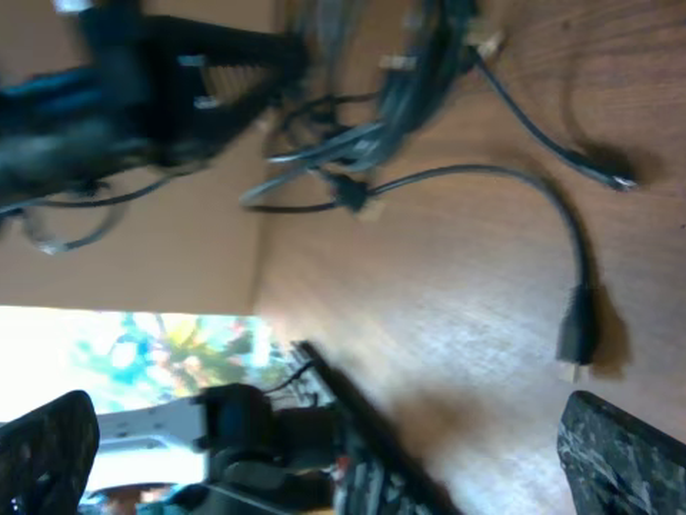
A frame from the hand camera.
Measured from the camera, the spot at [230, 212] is 37.7 inches away.
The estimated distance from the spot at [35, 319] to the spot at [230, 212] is 72.4 inches.
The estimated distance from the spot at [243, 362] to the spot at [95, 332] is 32.5 inches.
